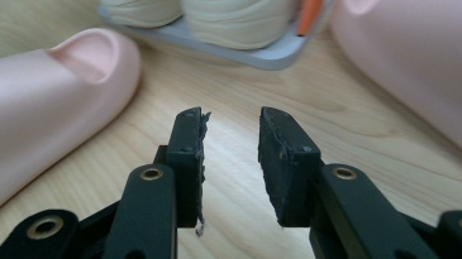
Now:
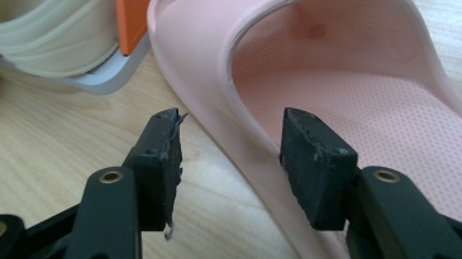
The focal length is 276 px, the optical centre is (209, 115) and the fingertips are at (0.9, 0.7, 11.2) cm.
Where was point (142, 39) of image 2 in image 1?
[314, 23]
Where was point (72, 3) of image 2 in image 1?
out of view
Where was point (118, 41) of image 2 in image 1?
[294, 22]
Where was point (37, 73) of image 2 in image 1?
[219, 43]
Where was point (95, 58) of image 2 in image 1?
[272, 36]
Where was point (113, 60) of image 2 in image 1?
[285, 39]
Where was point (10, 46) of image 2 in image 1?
[210, 13]
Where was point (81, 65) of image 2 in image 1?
[262, 39]
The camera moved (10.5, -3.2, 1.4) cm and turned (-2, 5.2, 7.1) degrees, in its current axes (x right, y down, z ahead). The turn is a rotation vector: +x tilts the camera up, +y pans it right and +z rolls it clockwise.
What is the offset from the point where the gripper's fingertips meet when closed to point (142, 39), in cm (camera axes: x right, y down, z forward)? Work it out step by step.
In image 1: (314, 23)
Lens distortion: small
Corrected for the turn = (314, 23) rotated by (2, -5.2, -7.1) degrees = (275, 4)
Parallax in x = 275 - 142 = 133 px
Pixels from centre = 275 - 209 = 66 px
Depth = (focal length * move right - pixels from centre * move ahead) / parallax = (276 * 10.5 - 66 * 1.4) / 133 = (2898 - 92.4) / 133 = 2805.6 / 133 = 21.1 cm
Right of the camera = (x - centre x) * depth / focal length = (142 - 209) * 21.1 / 276 = -5.1 cm
Down from the camera = (y - centre y) * depth / focal length = (39 - 115) * 21.1 / 276 = -5.8 cm
From the fingertips = (right, down, depth) - fingertips = (-5.1, -5.8, 21.1) - (0.9, 0.7, 11.2) = (-6.0, -6.5, 9.9) cm
Would the fingertips close on that exact spot? no
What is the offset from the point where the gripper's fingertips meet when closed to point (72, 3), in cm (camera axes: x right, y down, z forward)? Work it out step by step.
In image 1: out of view, so can't triangulate
Depth by eye ~ 17.4 cm
Right of the camera ~ -8.7 cm
Down from the camera ~ -7.2 cm
From the fingertips = (right, down, depth) - fingertips = (-8.7, -7.2, 17.4) - (0.9, 0.7, 11.2) = (-9.6, -7.9, 6.2) cm
Would the fingertips close on that exact spot? no
